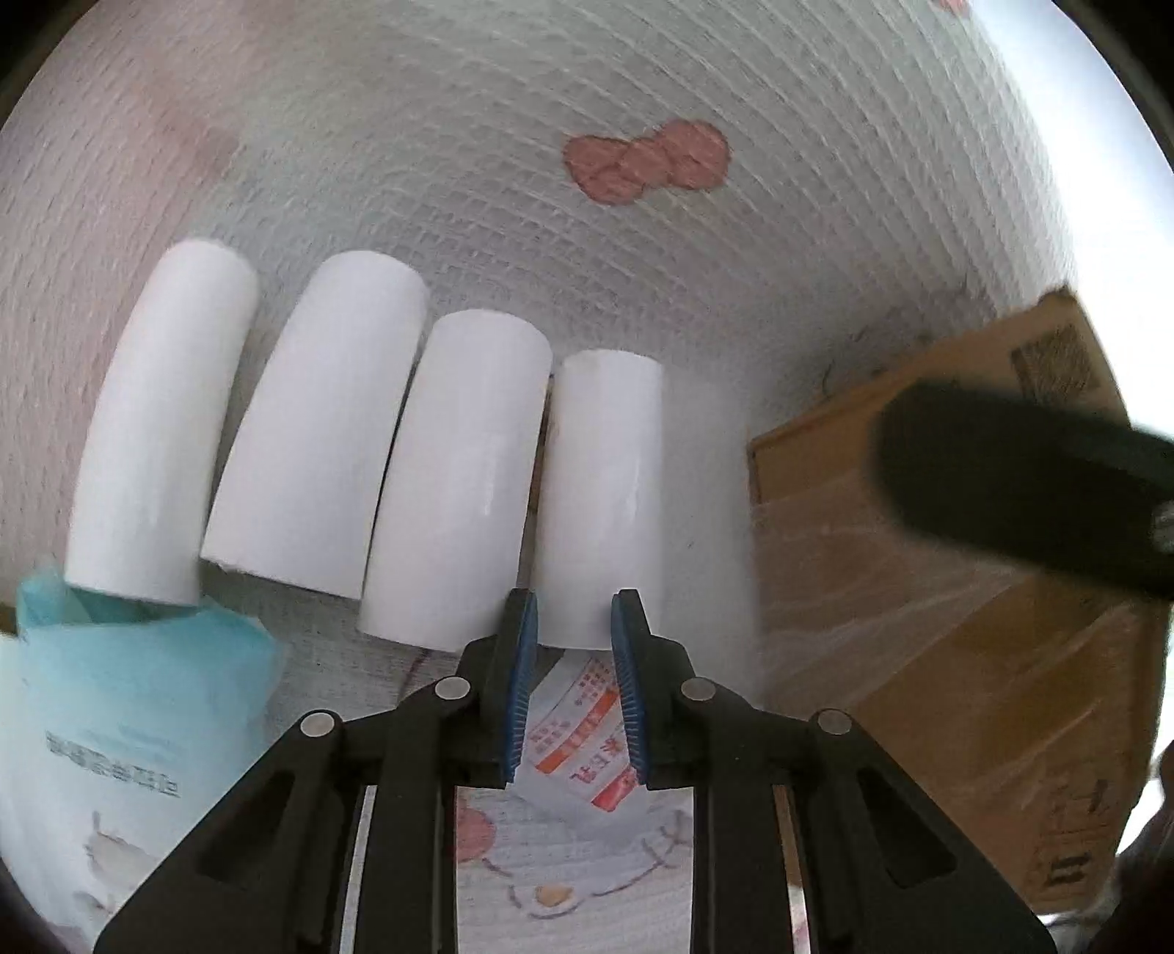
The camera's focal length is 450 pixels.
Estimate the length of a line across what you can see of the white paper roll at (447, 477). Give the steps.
Real span ≈ 3.7 cm
Edge pixels: (389, 466), (528, 492)
Apparent span = √((528 - 389)² + (492 - 466)²) = 141 px
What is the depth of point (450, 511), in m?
0.10
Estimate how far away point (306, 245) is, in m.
0.12
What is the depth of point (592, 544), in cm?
11.9
